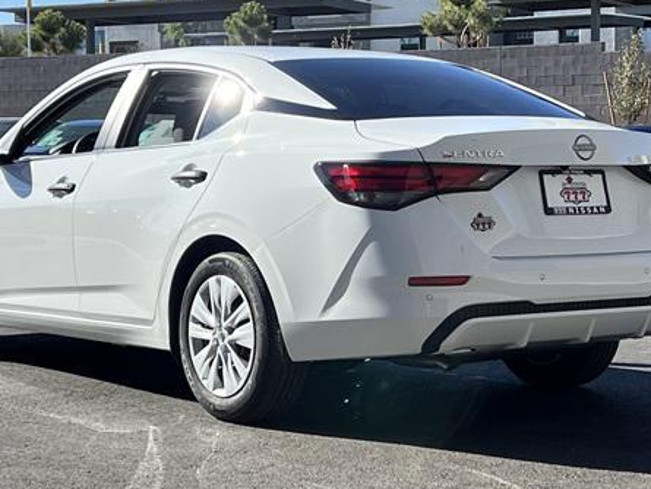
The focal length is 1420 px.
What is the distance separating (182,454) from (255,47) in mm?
2441

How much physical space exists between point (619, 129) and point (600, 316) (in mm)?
847

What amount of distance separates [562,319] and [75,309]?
2529 millimetres

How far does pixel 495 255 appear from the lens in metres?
5.52

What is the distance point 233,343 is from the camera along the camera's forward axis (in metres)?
6.04

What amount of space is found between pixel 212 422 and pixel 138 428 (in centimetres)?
33

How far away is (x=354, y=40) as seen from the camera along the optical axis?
5292cm

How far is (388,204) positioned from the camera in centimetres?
545

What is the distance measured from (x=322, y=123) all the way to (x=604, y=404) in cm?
195

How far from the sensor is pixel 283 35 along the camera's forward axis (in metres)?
49.7

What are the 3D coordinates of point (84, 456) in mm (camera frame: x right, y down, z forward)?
(-951, 833, 5592)

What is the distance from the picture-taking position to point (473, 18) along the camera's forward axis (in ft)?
128

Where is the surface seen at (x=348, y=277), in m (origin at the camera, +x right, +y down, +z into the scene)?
(0.09, 0.13, 5.50)

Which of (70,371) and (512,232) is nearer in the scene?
(512,232)

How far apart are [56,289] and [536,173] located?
105 inches

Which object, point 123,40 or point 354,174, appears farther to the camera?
point 123,40

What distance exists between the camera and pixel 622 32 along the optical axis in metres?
51.3

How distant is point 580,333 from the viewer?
5.77 metres

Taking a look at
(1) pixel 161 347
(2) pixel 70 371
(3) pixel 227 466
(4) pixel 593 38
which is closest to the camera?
(3) pixel 227 466

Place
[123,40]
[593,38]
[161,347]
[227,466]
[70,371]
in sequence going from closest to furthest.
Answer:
[227,466], [161,347], [70,371], [593,38], [123,40]

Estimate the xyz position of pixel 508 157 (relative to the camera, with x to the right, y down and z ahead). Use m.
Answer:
(0.72, -0.34, 5.59)

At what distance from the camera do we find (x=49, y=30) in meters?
43.3

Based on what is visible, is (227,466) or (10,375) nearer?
(227,466)
